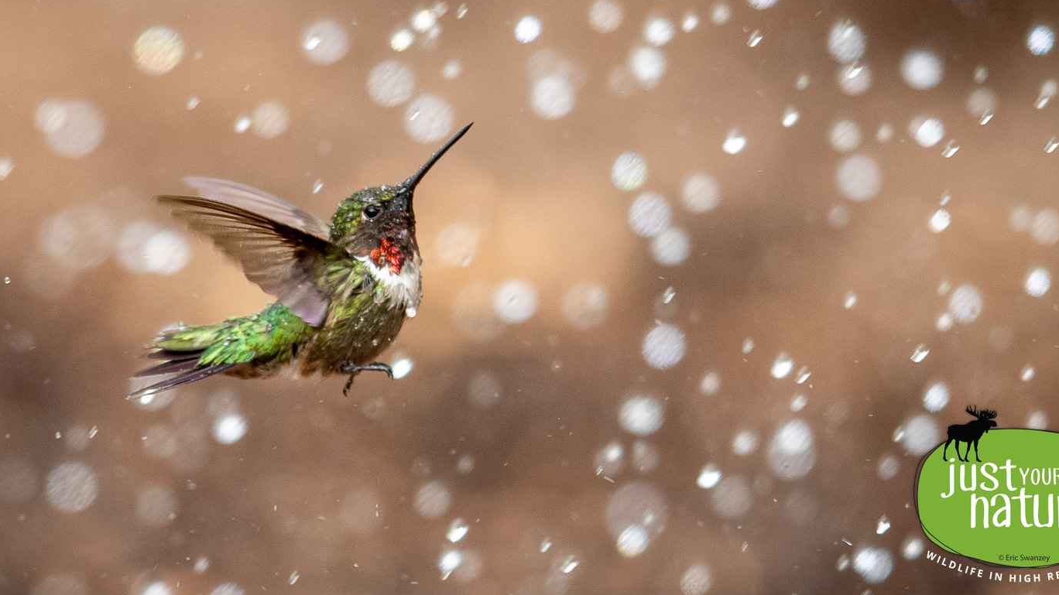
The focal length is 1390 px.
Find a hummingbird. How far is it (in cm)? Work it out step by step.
Pixel: (303, 282)
Edge pixels: (137, 374), (470, 128)
Size in the image = sqrt((470 - 137)^2 + (374 - 128)^2) = 414 px
Real size: about 8.0 cm
Depth = focal length * real size / size in the image = 1390 * 8.0 / 414 = 26.9 cm
